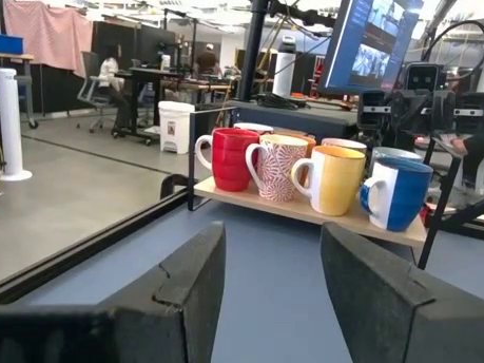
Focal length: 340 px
gripper tip distance to the blue mug (centimeters)	44.7
